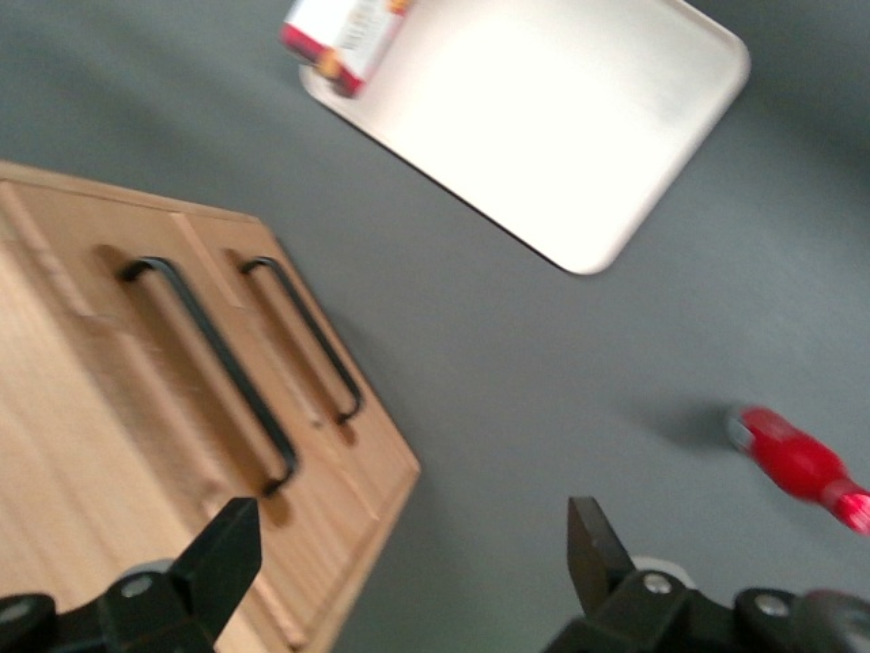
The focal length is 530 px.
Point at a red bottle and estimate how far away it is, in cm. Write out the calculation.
Position in the image: (802, 465)
Edge pixels: (788, 493), (820, 443)
Size in pixels = √((820 − 788)² + (493 − 443)²) = 59 px
True size ≈ 5.0 cm
Depth = focal length × true size / size in pixels = 530 × 5.0 / 59 = 44.9 cm
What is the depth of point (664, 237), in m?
0.532
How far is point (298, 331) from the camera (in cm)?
49.7
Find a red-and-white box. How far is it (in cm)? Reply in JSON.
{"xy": [343, 34], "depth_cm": 46.3}
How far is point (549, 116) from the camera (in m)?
0.533
